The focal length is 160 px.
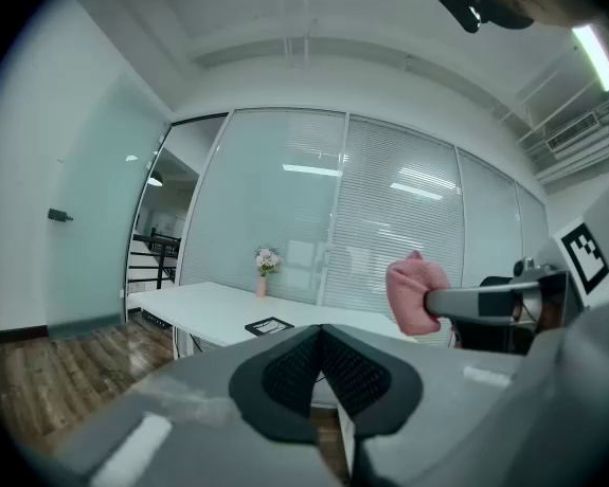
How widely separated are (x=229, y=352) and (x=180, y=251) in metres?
1.417

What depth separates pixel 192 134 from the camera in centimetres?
160.7

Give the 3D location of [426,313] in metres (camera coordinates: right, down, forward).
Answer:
(0.113, 0.067, 0.120)

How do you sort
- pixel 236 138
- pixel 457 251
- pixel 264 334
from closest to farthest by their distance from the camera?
pixel 264 334
pixel 457 251
pixel 236 138

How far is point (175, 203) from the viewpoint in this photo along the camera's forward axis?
206.5cm

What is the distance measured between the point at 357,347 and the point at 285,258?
0.979 metres

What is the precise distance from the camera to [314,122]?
3.832 feet

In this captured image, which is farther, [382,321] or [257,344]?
[382,321]

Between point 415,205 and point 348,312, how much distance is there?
88.3 centimetres

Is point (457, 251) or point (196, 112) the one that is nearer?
point (457, 251)

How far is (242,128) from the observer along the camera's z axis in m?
1.231

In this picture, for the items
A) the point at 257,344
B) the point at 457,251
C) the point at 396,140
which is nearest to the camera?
the point at 257,344

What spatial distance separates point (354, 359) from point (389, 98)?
2.042m

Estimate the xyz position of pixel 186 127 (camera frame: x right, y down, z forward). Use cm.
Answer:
(-148.9, -143.3, 148.6)

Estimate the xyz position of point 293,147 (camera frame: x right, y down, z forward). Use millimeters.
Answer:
(-90, -755, 1145)

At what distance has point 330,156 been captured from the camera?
1106 millimetres

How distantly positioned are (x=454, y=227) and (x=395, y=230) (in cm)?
54.5

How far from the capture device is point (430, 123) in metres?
1.071

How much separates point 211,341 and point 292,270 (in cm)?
66.7

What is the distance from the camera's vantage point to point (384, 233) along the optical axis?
0.986 metres

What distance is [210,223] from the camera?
112.8 centimetres

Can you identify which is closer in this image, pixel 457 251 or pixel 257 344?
pixel 257 344

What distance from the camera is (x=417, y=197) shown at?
99.7cm
